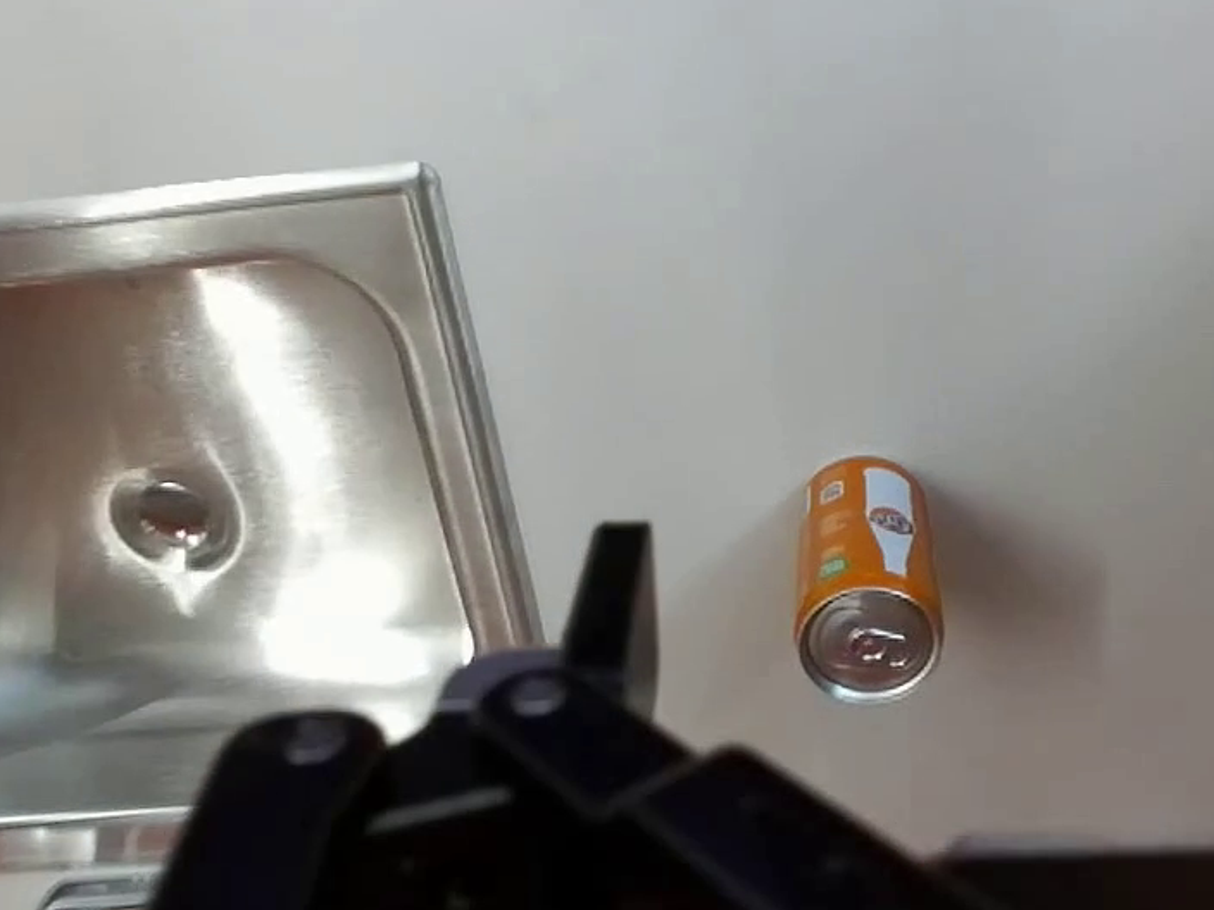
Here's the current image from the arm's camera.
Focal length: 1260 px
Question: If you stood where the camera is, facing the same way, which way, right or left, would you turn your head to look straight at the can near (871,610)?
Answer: right

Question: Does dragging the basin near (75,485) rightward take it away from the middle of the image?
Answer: no

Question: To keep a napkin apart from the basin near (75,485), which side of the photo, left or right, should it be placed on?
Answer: right

